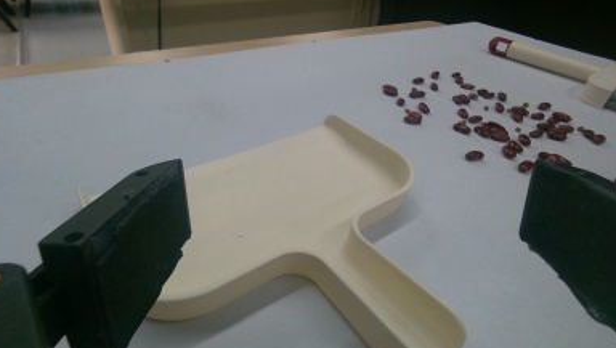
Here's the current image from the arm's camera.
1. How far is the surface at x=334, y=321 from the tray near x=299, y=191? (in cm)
roughly 9 centimetres
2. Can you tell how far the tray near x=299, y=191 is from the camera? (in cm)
roughly 21 centimetres
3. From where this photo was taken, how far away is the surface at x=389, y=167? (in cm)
roughly 23 centimetres
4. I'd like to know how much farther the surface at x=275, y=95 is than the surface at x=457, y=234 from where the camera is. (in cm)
roughly 13 centimetres
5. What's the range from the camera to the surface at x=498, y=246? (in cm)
roughly 19 centimetres
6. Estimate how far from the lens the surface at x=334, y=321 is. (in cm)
roughly 15 centimetres
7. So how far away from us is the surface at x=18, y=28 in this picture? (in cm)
roughly 265 centimetres
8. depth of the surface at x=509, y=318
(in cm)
roughly 15 centimetres
